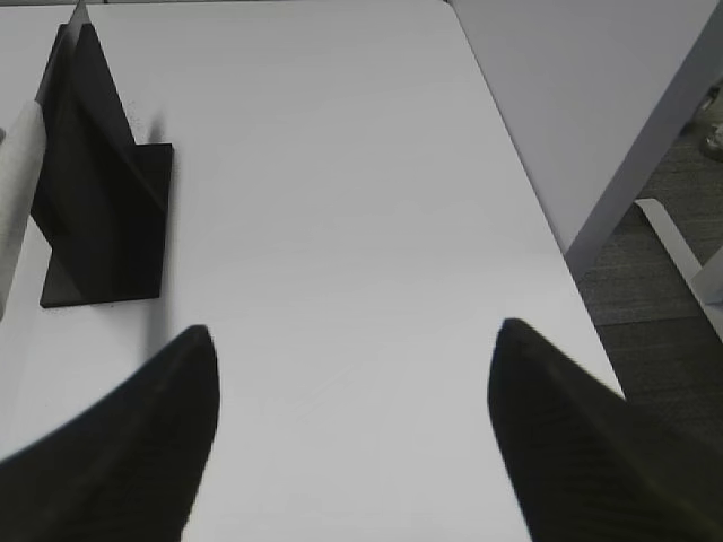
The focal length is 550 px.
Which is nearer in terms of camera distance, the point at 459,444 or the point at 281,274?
the point at 459,444

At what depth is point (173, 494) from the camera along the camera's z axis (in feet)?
0.292

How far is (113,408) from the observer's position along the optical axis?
8.1 centimetres

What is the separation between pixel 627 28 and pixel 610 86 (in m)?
0.039

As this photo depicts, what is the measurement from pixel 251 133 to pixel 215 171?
60 millimetres

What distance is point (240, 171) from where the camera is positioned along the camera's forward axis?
20.10 inches

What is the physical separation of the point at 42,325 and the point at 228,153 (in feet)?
0.711

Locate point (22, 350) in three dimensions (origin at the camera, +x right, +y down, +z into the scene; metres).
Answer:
(-0.239, 0.070, 0.391)

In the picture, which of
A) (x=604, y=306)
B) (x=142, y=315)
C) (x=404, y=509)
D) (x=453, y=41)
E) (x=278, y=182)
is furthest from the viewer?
(x=604, y=306)

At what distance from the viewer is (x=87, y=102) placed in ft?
1.279

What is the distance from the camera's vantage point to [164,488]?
85 mm

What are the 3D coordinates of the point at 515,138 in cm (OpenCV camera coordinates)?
(15.1, -11.1, 55.2)

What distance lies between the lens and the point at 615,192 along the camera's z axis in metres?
0.415

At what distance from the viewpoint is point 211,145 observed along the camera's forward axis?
1.739 feet

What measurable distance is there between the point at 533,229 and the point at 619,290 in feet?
3.111

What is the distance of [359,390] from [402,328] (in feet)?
0.195

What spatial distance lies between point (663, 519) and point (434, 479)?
310mm

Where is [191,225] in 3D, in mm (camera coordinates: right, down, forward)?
(-145, -21, 468)

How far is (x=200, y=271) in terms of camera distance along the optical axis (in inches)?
17.33

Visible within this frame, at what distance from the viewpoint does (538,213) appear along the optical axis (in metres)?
0.495

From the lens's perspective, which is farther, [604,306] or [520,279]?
[604,306]

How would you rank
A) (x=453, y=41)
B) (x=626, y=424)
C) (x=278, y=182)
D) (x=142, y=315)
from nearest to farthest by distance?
1. (x=626, y=424)
2. (x=142, y=315)
3. (x=278, y=182)
4. (x=453, y=41)

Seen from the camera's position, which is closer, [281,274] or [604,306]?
[281,274]
